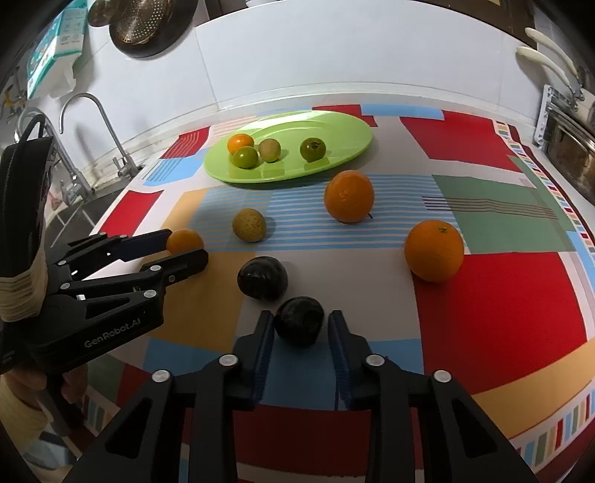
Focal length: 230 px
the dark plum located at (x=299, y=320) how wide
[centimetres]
My estimate is 2.5 cm.
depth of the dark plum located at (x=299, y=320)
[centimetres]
The camera is 11.0 cm from the dark plum located at (x=299, y=320).
